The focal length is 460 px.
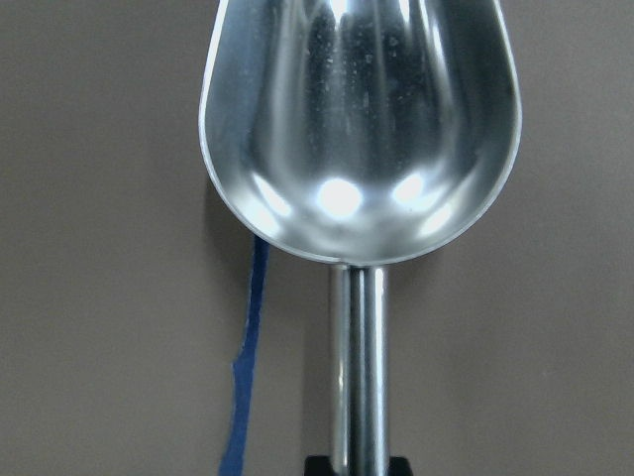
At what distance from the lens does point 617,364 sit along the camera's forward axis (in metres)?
0.187

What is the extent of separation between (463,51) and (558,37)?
0.181 feet

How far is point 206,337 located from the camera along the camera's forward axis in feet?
0.630

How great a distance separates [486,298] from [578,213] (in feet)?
0.164

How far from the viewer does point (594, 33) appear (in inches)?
7.11

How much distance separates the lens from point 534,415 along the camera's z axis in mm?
189

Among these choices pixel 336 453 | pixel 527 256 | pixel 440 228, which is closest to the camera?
pixel 336 453

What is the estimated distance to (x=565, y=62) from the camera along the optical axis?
0.595 feet

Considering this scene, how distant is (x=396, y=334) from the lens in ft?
0.620

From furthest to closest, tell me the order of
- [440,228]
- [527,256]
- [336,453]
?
1. [527,256]
2. [440,228]
3. [336,453]

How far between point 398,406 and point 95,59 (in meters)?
0.190

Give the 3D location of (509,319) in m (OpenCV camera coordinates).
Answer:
(0.078, 0.034, 0.187)

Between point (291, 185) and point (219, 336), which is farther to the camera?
point (219, 336)

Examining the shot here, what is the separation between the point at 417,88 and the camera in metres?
0.156

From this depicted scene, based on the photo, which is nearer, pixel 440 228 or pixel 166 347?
pixel 440 228

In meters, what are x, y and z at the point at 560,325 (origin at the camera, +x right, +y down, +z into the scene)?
(0.099, 0.036, 0.187)

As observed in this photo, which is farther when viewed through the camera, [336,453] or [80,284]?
[80,284]

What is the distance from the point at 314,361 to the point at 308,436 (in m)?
0.032

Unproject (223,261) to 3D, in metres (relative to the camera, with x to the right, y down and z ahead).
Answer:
(-0.039, 0.010, 0.190)

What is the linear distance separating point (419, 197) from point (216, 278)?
91mm

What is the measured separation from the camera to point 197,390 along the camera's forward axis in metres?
0.193

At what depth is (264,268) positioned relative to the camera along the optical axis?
0.189m

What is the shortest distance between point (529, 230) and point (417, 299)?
2.09 inches
